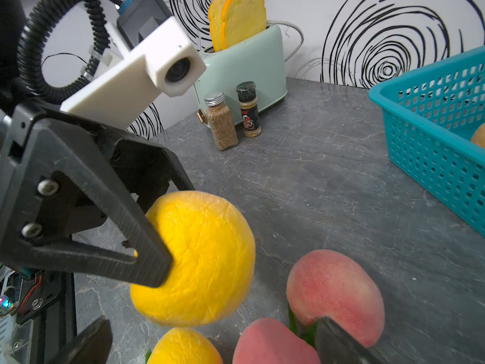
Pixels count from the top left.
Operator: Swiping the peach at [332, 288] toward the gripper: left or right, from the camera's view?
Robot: Left.
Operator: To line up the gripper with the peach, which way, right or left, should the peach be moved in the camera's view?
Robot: Left.
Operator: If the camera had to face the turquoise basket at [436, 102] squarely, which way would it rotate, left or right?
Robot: Right.
